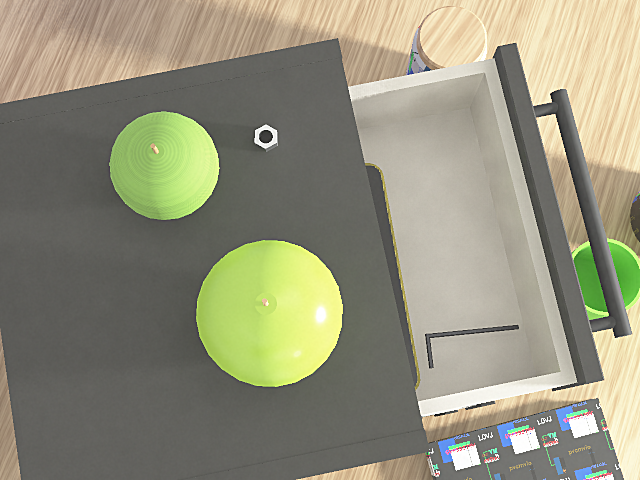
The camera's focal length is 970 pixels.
Measured point to point, the nut near (x=263, y=131) and the point at (x=427, y=242) are 15 cm apart.
Judging by eye, the nut near (x=263, y=131) is 57 cm from the camera.
The distance between the lens and the point at (x=479, y=76) is 62 cm.
The estimated depth of the hex key near (x=461, y=333) from the camera is 64 cm.
The depth of the point at (x=427, y=242) is 66 cm.
Taking the point at (x=635, y=283) as the reference, the point at (x=11, y=22) is farther away by 14 cm.
